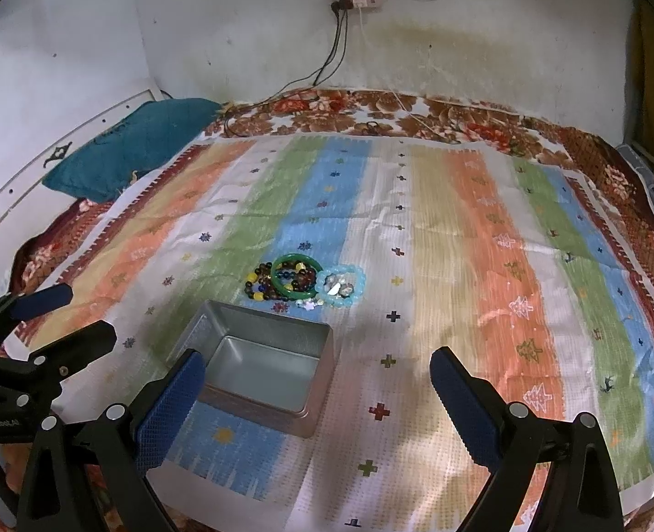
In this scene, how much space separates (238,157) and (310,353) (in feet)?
1.984

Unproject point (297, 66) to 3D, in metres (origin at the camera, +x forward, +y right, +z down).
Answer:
(0.858, -0.107, -0.743)

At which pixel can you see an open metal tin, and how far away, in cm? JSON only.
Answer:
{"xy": [263, 370], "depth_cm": 28.7}

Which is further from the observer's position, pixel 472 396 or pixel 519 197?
pixel 519 197

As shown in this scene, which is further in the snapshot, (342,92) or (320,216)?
(342,92)

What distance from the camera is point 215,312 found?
0.956 ft

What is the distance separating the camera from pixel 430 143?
698 mm

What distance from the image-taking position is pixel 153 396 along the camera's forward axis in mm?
71

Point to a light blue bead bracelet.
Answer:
(342, 287)

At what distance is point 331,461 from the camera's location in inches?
8.16

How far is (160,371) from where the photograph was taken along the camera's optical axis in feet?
0.921

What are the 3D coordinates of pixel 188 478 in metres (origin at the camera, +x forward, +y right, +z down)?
(0.187, -0.131, 0.200)

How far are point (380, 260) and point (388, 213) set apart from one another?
11.4 centimetres

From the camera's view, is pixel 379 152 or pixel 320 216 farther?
pixel 379 152

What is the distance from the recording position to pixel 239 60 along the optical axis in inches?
34.09

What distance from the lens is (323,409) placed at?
0.818ft

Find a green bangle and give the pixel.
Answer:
(297, 274)

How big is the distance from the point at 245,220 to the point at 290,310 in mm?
224

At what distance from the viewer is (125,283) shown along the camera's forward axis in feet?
1.290

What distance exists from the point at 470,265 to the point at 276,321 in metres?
0.281

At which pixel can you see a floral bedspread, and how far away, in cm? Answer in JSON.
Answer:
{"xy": [414, 109], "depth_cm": 80.0}
